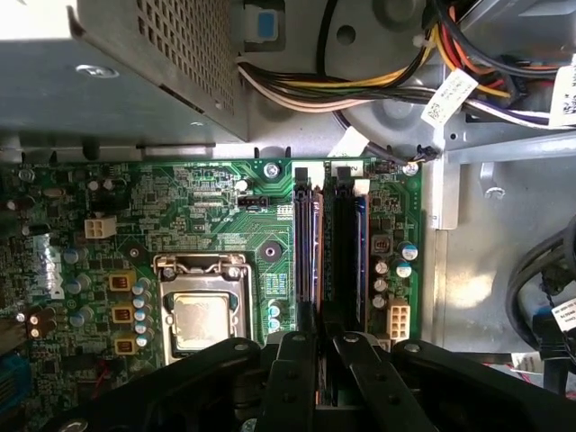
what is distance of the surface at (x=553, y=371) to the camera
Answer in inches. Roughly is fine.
That's 7 inches.
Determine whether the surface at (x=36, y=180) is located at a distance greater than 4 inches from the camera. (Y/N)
Y
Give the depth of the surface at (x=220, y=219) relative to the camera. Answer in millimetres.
191 millimetres or so.
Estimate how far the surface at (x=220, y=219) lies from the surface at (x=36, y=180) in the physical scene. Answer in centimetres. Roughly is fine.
Straight line: 10 centimetres.
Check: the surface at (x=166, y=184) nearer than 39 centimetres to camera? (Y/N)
Y
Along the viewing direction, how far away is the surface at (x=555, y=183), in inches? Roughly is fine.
Approximately 8 inches.
